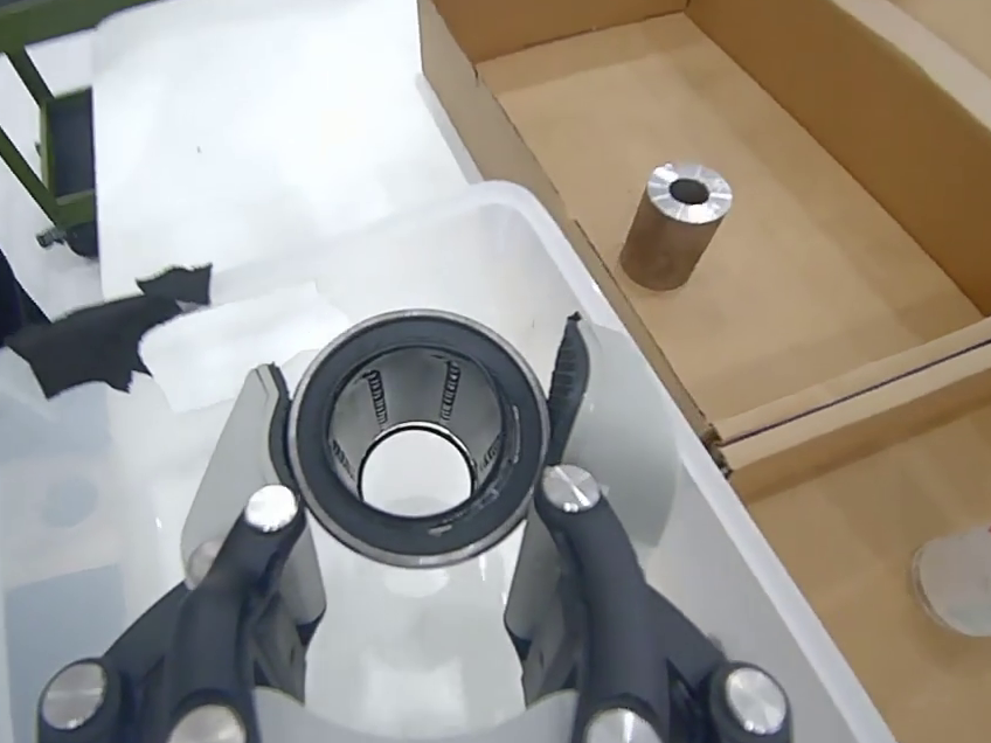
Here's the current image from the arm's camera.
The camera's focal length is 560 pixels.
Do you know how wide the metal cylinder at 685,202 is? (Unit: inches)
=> about 1.4 inches
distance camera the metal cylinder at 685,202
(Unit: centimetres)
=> about 25.9 centimetres
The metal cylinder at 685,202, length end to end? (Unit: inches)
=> about 2.4 inches
